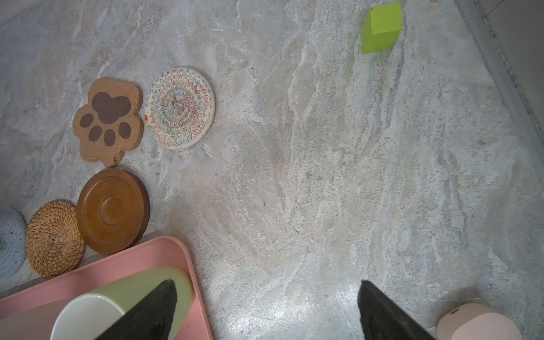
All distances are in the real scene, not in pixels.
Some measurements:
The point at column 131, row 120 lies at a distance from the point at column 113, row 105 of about 1.5 in.
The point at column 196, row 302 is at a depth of 9.6 in.
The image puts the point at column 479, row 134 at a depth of 8.2 in.
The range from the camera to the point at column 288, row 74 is 9.8 in.
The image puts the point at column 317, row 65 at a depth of 9.6 in.
